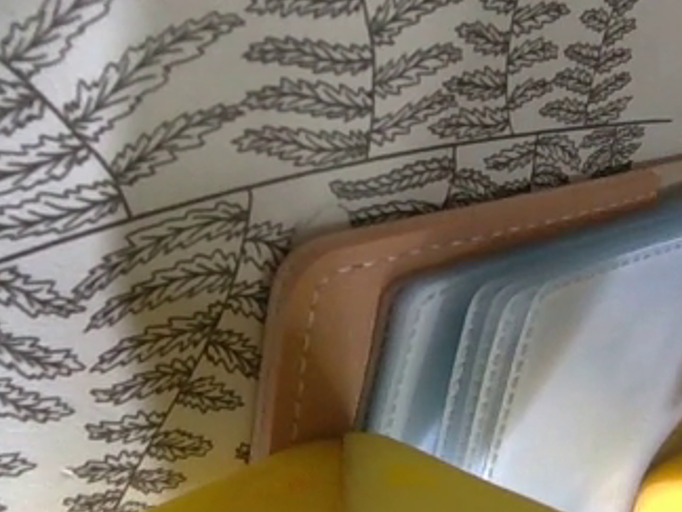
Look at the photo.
I need to know: is the spot at <462, 165> nearer the camera than the spot at <17, 384> is?
(A) No (B) Yes
A
In terms of depth, which comes first from the camera: the spot at <647, 20> or the spot at <207, 283>?
(A) the spot at <647, 20> (B) the spot at <207, 283>
B
When you look at this picture and think about how far things are from the camera, which would you say is nearer, the spot at <5, 310> or the spot at <455, 209>?
(A) the spot at <5, 310> (B) the spot at <455, 209>
A
What distance is the spot at <95, 494> from the camera at?
(A) 80 millimeters (B) 153 millimeters
A
Can you measure the spot at <5, 310> to the spot at <455, 209>?
(A) 48 millimeters (B) 74 millimeters (C) 112 millimeters
A
Could you tell me how far apart the spot at <17, 384> and the spot at <647, 20> really are?
(A) 169 millimeters (B) 38 millimeters (C) 18 millimeters (D) 80 millimeters
D
